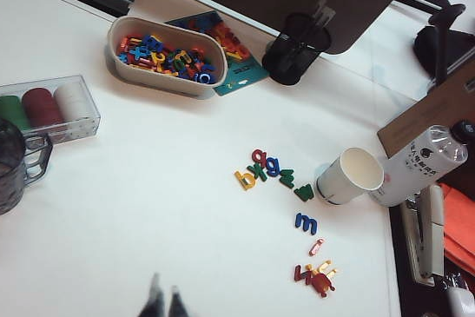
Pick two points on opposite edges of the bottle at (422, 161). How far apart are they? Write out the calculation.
Actual span ≈ 6.7 cm
Endpoints: (410, 142), (435, 181)
Apparent span = √((435 - 410)² + (181 - 142)²) = 46 px
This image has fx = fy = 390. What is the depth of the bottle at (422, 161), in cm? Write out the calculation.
Depth = focal length · actual span / apparent span = 390 · 6.7 / 46 = 56.8 cm
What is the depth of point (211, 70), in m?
0.649
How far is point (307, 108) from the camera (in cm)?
73.9
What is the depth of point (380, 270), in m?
0.601
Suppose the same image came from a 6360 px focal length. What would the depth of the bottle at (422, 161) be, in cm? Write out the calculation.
Depth = focal length · actual span / apparent span = 6360 · 6.7 / 46 = 926.3 cm
